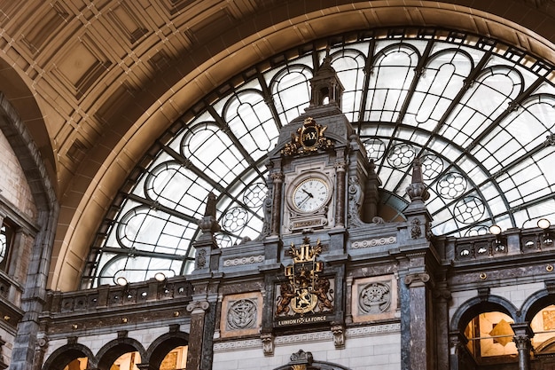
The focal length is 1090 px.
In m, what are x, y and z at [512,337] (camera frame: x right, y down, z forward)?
(7.08, 4.60, 32.97)

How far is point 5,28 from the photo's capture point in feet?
121

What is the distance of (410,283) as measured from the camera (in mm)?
31938

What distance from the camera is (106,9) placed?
130 feet

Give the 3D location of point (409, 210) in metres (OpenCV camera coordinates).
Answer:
(3.98, 0.78, 33.03)

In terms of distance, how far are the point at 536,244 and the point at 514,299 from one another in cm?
181

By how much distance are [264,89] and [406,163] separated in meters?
6.80

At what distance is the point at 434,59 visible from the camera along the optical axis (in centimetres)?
3962

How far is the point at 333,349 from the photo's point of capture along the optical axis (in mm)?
32219

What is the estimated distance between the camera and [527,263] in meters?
32.1

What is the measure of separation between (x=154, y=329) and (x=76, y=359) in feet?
14.1

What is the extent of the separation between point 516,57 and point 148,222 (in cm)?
1467

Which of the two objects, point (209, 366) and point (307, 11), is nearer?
point (209, 366)

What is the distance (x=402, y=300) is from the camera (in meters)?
31.9

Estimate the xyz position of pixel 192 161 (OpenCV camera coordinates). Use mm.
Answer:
(-3213, -875, 41438)

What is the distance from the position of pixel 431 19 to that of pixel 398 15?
1.28m

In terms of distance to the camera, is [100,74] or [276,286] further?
[100,74]

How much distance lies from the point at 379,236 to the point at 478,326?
17.5ft

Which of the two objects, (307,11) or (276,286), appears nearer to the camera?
(276,286)

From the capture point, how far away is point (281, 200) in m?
35.4

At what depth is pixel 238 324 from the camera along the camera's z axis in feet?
111
